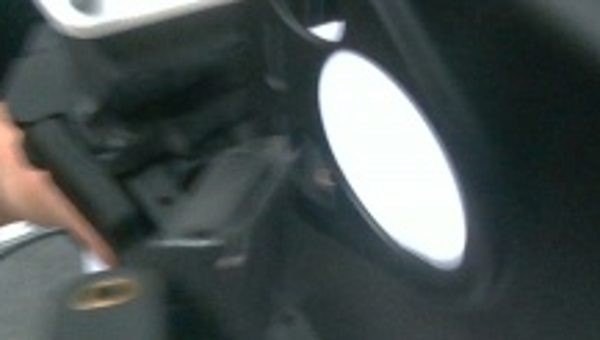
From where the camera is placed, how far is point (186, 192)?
0.169 m

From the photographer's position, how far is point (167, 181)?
0.168 m

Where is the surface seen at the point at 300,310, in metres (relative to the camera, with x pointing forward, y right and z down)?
(0.155, 0.000, 0.036)

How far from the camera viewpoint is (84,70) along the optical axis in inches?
5.92

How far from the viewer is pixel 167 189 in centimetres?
16.6

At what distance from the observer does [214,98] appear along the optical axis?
0.174 m

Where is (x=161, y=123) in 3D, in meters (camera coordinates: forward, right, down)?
(0.167, -0.037, -0.013)

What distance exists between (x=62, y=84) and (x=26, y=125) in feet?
0.045

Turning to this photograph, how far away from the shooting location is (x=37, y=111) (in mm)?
163

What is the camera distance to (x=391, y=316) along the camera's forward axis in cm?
12.0

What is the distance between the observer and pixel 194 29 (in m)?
0.143

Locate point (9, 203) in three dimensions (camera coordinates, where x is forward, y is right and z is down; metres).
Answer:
(0.240, -0.108, 0.012)

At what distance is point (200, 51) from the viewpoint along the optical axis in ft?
0.508
